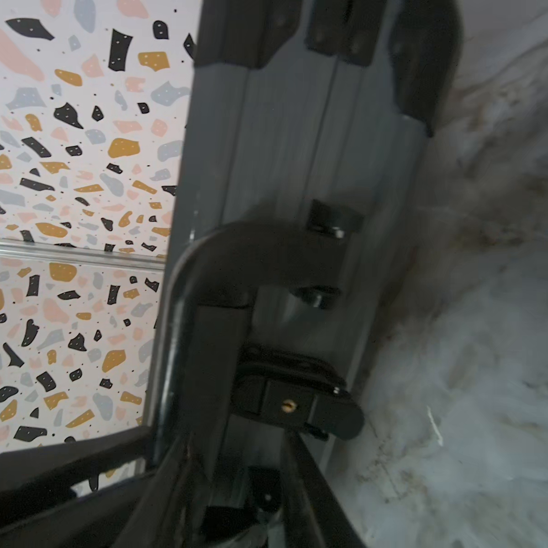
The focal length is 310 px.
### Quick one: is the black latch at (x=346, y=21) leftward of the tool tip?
No.

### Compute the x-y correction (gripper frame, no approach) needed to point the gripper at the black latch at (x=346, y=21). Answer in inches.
Right by 1.3in; up by 4.4in.

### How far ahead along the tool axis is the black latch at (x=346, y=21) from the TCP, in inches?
2.4in.

